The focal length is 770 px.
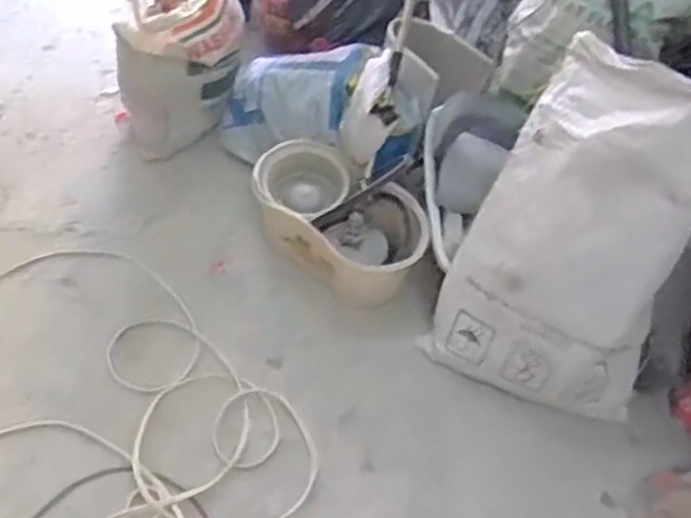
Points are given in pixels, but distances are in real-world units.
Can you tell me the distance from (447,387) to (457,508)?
10.73 inches

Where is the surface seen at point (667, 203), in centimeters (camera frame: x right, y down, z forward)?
(61.7, -10.6, 151.5)

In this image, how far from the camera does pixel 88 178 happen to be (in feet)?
7.119

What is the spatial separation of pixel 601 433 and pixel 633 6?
0.982 metres

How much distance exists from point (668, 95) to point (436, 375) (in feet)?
2.471

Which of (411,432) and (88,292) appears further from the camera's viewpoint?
(88,292)

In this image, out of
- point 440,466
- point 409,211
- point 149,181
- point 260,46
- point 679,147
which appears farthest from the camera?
point 260,46

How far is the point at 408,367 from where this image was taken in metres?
1.780

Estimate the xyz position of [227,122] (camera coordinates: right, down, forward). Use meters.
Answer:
(-0.340, -0.389, 2.205)

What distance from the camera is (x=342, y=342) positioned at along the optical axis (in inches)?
71.87

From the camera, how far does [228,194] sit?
221.5cm

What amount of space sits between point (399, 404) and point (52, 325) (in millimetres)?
807

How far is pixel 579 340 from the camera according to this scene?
1.684 m

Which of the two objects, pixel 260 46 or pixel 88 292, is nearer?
pixel 88 292

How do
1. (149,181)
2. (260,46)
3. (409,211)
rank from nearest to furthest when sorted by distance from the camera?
(409,211), (149,181), (260,46)

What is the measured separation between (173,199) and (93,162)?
27.4 cm

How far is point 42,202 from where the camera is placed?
6.932ft

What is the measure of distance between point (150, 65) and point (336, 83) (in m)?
0.543

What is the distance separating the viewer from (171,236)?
2.108 m

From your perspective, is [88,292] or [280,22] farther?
[280,22]

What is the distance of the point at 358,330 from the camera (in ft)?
6.029

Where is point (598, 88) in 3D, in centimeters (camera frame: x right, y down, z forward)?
(50.7, -34.2, 159.0)

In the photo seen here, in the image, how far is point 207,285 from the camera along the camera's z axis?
2012 millimetres
